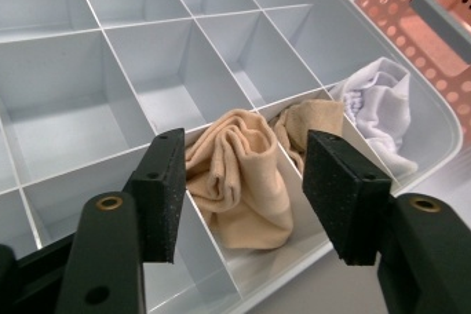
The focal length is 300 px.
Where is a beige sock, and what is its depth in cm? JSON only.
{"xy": [316, 114], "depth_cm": 18.1}
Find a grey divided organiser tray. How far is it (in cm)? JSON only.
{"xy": [73, 68], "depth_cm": 18.3}
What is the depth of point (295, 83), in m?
0.224
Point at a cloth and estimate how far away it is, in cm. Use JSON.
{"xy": [234, 185], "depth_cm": 14.2}
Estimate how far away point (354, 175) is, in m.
0.072
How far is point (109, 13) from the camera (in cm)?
24.6
